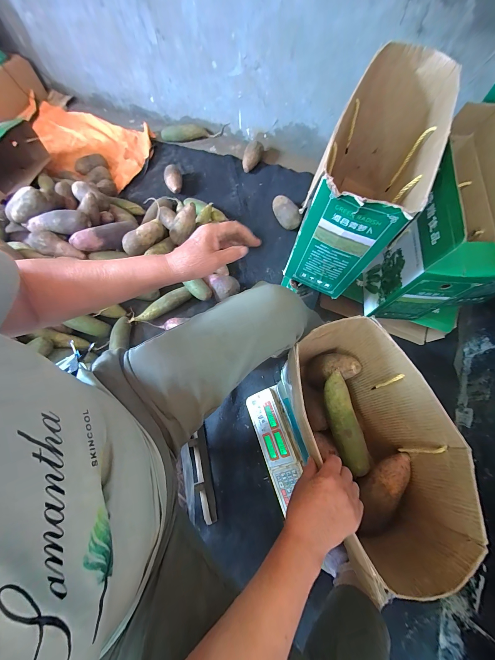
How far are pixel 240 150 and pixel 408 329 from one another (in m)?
1.054

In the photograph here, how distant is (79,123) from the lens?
1159mm

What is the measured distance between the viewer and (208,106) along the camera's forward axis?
3.487ft

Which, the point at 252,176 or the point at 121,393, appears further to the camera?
the point at 252,176

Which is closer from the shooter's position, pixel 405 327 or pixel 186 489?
pixel 186 489

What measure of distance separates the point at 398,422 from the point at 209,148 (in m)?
1.307

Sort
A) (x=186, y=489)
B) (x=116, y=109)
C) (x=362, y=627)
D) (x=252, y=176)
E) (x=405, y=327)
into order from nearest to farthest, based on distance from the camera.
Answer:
(x=362, y=627), (x=186, y=489), (x=405, y=327), (x=252, y=176), (x=116, y=109)

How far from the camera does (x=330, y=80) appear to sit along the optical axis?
2.766 feet

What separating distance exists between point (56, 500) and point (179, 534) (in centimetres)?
23.6

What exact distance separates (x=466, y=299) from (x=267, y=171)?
873mm

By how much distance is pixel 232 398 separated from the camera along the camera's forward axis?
722 millimetres

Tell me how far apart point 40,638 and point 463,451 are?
0.485 meters

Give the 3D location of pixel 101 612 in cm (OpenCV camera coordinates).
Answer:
(-11.7, 22.5, 19.8)

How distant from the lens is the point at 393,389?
468 mm

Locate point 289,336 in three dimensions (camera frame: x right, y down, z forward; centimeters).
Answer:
(6.6, 1.0, 38.7)

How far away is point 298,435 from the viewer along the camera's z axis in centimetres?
62.0

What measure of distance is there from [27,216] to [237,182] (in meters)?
0.750

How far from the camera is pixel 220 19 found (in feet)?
2.717

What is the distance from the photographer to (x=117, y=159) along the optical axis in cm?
109.5

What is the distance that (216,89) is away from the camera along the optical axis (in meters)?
1.006

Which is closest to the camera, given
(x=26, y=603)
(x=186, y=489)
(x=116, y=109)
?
(x=26, y=603)

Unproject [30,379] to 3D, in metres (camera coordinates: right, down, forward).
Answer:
(-0.187, 0.043, 0.214)

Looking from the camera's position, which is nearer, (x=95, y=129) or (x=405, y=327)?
(x=405, y=327)
